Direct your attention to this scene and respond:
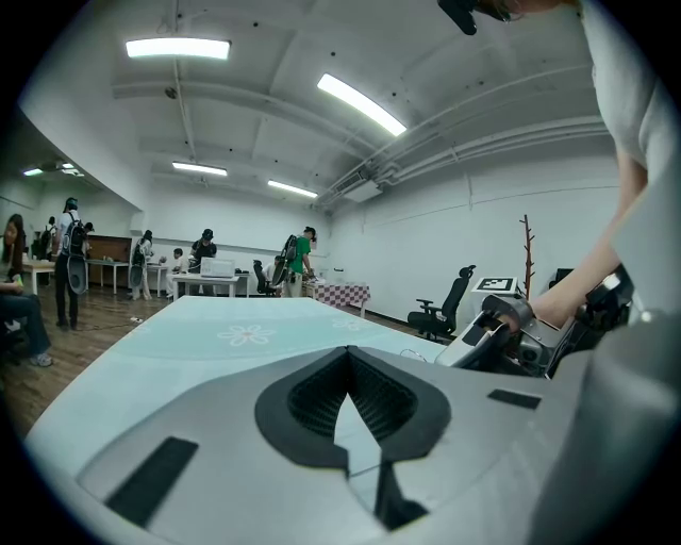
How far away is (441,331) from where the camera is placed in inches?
65.89

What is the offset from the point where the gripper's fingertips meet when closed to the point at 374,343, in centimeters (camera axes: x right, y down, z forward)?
(7.6, 16.2, 32.1)

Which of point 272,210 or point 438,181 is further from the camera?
point 272,210

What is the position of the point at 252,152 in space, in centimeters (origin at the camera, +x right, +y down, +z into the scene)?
(-206.4, -259.6, 287.2)

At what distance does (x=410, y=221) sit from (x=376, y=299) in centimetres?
181.4

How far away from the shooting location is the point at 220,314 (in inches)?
20.50

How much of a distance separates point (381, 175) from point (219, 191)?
437.8 centimetres

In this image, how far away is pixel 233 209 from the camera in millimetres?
3924

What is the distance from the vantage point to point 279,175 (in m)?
3.616

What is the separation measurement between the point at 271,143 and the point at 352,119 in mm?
1789

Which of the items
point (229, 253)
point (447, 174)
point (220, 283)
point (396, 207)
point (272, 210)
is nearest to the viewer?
point (220, 283)

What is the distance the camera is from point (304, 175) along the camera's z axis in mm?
3900

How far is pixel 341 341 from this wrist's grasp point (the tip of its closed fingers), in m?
0.366

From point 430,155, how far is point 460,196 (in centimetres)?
95.7

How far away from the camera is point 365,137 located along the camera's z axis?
101.45 inches

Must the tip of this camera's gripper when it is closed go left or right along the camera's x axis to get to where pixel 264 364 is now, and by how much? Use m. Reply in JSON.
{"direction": "left", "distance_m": 0.170}

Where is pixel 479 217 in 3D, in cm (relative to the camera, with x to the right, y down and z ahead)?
(205.9, -76.9, 197.7)

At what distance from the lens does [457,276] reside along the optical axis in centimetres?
220.7

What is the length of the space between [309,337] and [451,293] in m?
2.017

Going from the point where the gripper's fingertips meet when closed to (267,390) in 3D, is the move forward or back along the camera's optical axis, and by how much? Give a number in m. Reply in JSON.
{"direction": "back", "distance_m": 0.052}

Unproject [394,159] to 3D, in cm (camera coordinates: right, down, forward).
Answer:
(97.7, -214.4, 274.1)

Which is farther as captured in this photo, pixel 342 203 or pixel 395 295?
pixel 342 203

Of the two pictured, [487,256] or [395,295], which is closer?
[487,256]

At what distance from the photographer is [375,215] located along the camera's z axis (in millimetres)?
3847

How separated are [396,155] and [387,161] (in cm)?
20.8

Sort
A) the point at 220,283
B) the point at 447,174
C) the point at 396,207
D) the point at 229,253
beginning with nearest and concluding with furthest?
the point at 220,283 < the point at 447,174 < the point at 396,207 < the point at 229,253

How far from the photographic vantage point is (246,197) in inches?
161.36
